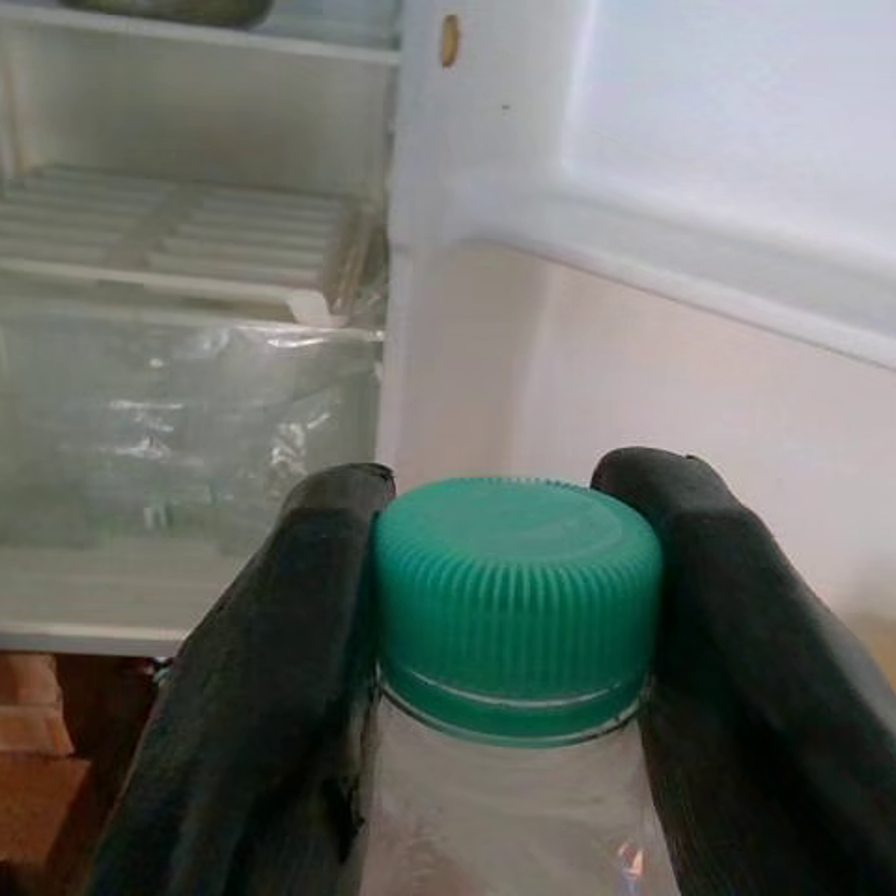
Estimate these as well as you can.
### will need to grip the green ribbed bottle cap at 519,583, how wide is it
2.7cm

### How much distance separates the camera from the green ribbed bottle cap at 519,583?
6.7cm

